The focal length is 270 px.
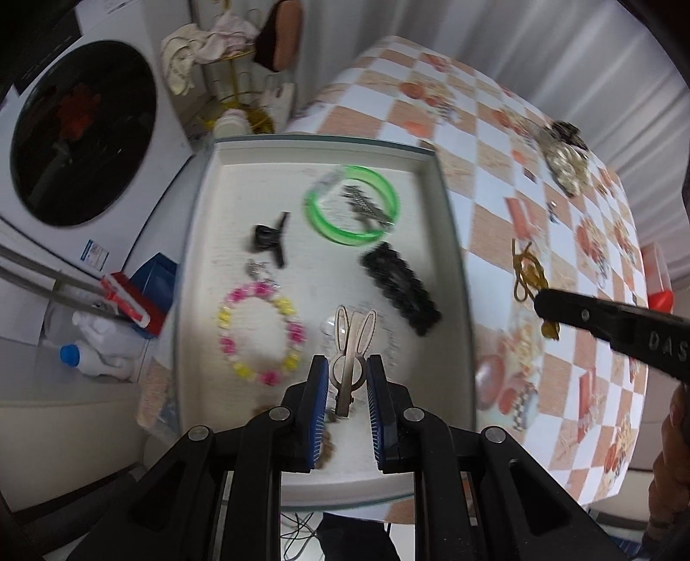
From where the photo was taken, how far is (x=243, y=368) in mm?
180

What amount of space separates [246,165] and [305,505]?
0.291 m

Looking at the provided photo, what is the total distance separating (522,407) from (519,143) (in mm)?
396

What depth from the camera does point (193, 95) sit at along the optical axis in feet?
2.630

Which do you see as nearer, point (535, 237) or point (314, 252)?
point (314, 252)

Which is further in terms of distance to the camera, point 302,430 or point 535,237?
point 535,237

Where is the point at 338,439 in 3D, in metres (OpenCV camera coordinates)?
(-0.007, 0.108, 0.178)

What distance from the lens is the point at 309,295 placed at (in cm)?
20.1

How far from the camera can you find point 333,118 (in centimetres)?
26.1

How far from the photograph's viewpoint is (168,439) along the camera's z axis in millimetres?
161

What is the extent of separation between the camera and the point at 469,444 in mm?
68

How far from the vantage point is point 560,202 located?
0.301 metres

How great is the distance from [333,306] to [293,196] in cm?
10.4

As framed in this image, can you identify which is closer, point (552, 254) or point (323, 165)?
point (323, 165)

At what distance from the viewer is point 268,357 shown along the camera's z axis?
0.185 m

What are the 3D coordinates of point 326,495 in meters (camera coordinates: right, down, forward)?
(-0.016, 0.148, 0.155)

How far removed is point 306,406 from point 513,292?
9.71 inches

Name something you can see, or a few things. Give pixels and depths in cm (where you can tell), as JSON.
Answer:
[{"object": "white tray", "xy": [453, 242], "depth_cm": 20.8}, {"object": "long black hair clip", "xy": [401, 287], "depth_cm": 20.8}, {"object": "washing machine", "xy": [82, 134]}, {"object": "green bangle", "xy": [352, 205]}]
